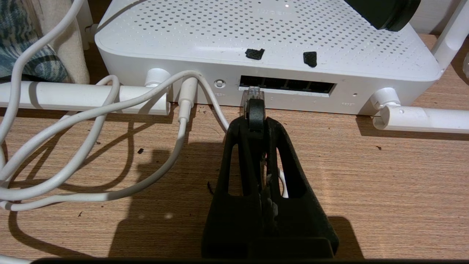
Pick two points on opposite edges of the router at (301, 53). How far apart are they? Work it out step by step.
Physical size ≈ 19.6 cm
Endpoints: (95, 39), (438, 63)
Apparent size = sqrt((438 - 95)^2 + (63 - 39)^2) = 344 px
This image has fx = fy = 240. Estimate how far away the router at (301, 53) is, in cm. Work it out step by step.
Distance from the camera = focal length * physical size / apparent size = 240 * 19.6 / 344 = 13.7 cm
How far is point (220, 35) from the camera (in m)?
0.134
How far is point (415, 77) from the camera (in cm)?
13.4
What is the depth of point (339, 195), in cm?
12.7
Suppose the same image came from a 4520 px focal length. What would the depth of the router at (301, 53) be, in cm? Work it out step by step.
Distance from the camera = focal length * physical size / apparent size = 4520 * 19.6 / 344 = 257.5 cm
